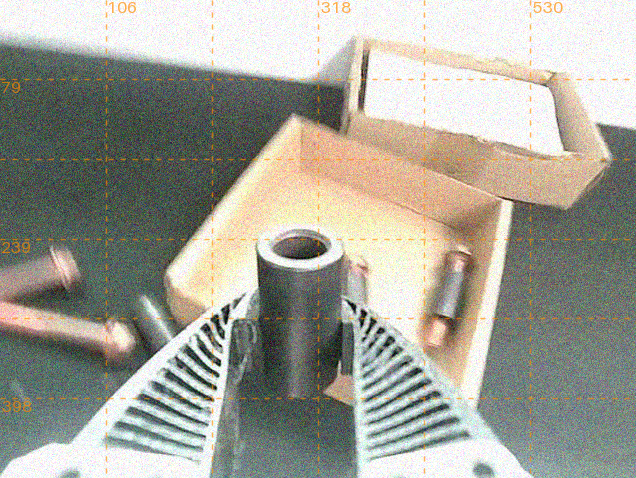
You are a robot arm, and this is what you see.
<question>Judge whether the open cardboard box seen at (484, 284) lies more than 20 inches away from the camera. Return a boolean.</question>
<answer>False</answer>
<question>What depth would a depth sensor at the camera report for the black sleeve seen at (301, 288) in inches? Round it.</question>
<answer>4 inches</answer>
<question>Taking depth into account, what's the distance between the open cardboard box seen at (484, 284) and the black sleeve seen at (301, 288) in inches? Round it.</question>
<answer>8 inches</answer>
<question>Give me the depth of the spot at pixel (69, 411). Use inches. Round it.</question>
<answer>10 inches</answer>
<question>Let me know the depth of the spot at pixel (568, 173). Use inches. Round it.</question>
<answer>14 inches</answer>
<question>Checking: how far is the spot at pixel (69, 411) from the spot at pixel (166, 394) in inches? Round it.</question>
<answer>8 inches</answer>
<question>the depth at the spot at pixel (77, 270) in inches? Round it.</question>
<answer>11 inches</answer>
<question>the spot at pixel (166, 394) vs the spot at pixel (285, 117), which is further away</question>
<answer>The spot at pixel (285, 117)</answer>
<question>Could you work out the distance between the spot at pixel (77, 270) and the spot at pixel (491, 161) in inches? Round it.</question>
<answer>11 inches</answer>
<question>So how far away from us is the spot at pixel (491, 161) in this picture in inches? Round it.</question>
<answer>14 inches</answer>
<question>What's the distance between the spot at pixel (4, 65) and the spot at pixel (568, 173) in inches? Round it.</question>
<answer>17 inches</answer>
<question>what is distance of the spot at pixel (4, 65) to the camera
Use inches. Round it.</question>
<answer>16 inches</answer>
